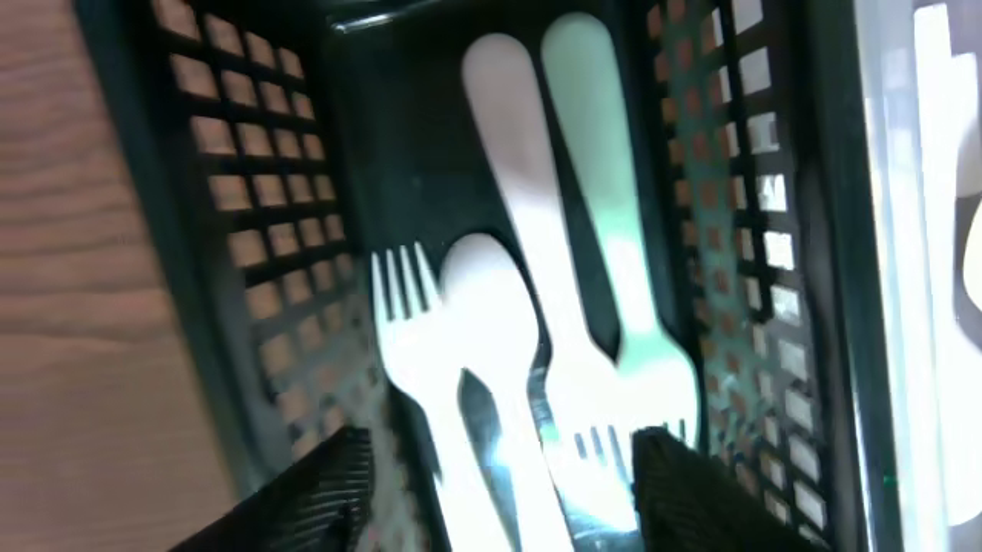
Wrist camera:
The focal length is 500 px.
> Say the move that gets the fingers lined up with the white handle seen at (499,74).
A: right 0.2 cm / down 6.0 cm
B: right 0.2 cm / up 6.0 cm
B
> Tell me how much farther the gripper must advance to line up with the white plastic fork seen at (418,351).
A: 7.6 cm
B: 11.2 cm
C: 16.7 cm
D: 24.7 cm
A
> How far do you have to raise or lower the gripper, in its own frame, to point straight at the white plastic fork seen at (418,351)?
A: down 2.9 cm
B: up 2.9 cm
A
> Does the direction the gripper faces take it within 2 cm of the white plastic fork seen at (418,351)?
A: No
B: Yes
A
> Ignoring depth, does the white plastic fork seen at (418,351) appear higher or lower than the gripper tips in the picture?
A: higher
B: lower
A
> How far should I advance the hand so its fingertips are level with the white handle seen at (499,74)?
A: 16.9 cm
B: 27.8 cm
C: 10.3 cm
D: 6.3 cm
C
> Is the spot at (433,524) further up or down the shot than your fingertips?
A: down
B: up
A
